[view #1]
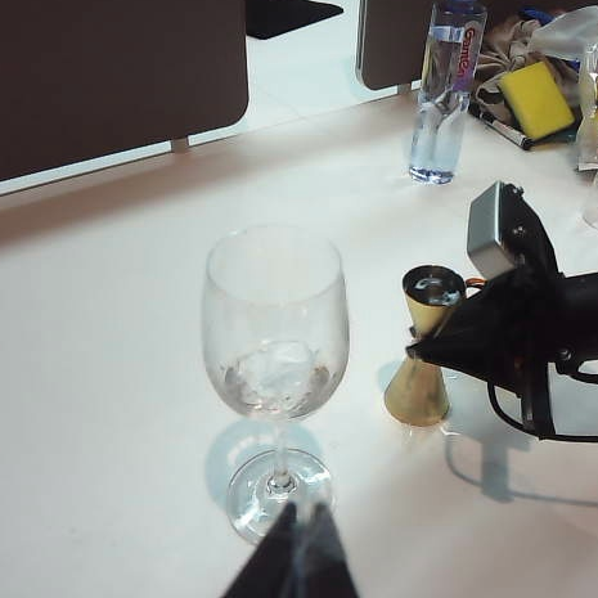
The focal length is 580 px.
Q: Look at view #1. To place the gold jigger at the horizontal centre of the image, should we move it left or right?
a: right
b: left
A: b
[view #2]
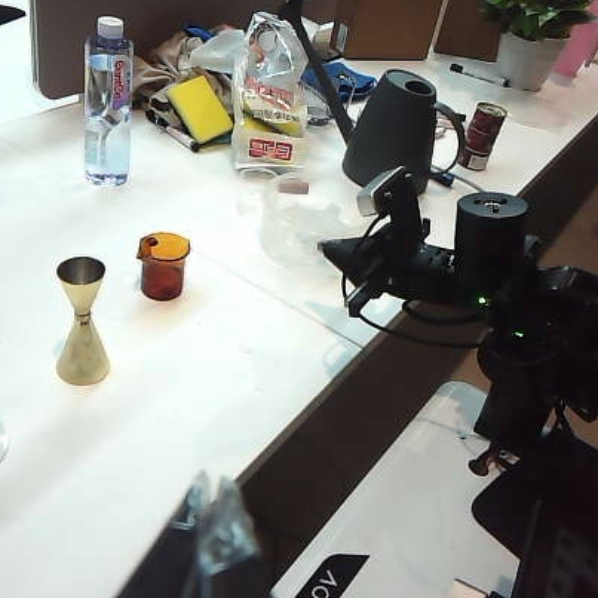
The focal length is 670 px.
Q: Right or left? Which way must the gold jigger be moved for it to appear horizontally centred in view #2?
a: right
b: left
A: a
